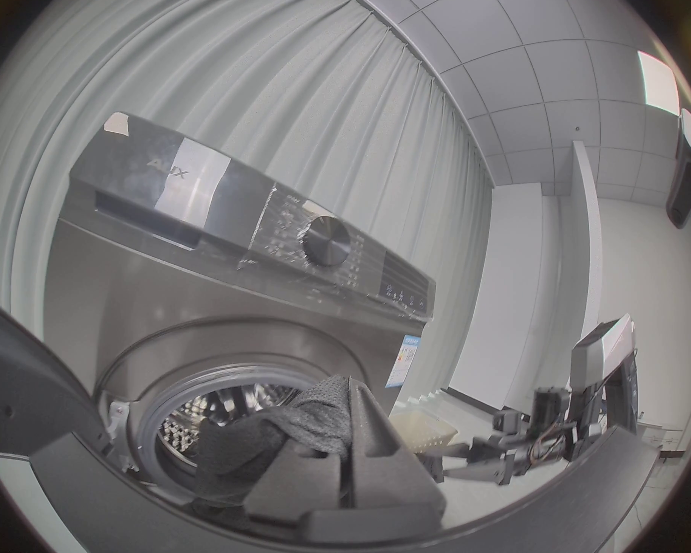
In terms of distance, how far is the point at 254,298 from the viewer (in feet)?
0.64

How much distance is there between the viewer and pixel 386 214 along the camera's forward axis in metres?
1.04

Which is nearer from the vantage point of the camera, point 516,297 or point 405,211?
point 405,211

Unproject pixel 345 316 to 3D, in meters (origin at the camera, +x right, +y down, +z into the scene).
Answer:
(0.000, 0.055, 0.267)

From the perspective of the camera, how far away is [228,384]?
0.19 meters

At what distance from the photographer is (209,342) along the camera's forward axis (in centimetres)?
18.0

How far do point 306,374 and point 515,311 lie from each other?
253.7cm

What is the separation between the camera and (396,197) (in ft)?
3.53

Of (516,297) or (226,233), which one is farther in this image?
(516,297)

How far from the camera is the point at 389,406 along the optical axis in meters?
0.37

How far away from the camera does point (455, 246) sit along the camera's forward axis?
161.4 centimetres

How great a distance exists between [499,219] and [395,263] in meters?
2.89

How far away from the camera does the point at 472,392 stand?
5.994ft

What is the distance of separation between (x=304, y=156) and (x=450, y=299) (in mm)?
1625

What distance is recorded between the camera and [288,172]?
707 mm

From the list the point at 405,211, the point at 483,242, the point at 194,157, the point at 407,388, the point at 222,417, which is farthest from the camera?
the point at 483,242

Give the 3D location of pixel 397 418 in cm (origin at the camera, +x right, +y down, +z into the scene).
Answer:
(23.4, 63.1, 73.8)

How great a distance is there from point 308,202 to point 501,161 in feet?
10.08

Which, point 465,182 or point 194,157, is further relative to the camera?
point 465,182

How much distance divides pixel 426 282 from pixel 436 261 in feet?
3.84

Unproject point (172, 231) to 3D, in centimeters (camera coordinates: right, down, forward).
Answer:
(-15.8, -4.2, 14.0)

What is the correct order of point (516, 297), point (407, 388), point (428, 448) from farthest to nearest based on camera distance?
1. point (516, 297)
2. point (407, 388)
3. point (428, 448)

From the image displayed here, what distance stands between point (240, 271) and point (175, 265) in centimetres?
6.5
